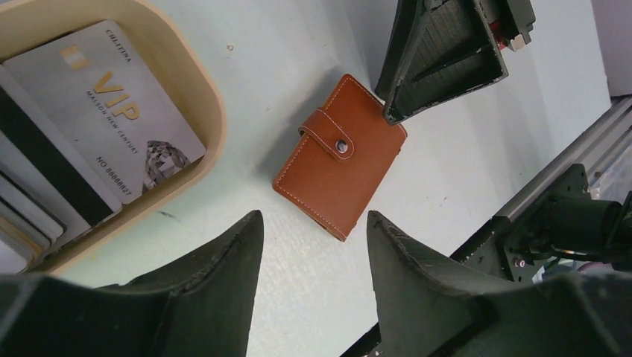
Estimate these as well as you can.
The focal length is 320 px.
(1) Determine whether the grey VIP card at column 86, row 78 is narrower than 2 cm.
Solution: no
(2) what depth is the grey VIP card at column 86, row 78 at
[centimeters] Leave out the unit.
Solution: 16
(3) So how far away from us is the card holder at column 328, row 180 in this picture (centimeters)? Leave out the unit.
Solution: 23
